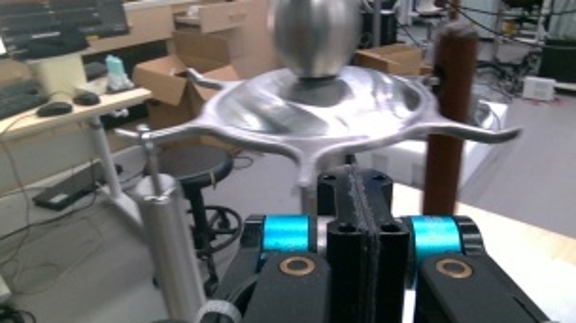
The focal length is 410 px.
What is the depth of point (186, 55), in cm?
256.1
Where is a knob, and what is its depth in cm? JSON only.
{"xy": [316, 19], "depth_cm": 13.3}
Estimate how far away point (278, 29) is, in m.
0.138
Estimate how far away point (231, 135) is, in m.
0.133
